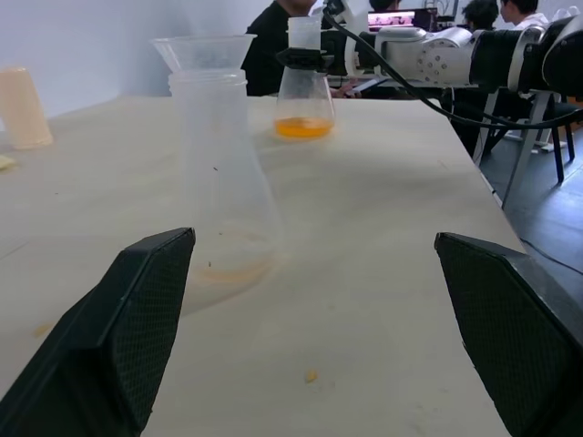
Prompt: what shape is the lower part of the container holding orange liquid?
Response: it's cone-shaped, getting wider toward the bottom.

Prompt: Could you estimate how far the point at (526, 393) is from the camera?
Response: Close to 6.5 cm.

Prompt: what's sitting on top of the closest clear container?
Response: a clear funnel

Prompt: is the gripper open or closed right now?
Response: the gripper is open, with a wide gap between its two black fingers.

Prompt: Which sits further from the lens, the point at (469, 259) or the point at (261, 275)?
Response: It would be the point at (261, 275).

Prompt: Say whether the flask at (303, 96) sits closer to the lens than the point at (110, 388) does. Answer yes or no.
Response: no

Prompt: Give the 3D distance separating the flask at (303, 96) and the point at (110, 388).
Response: 45.9 cm or so.

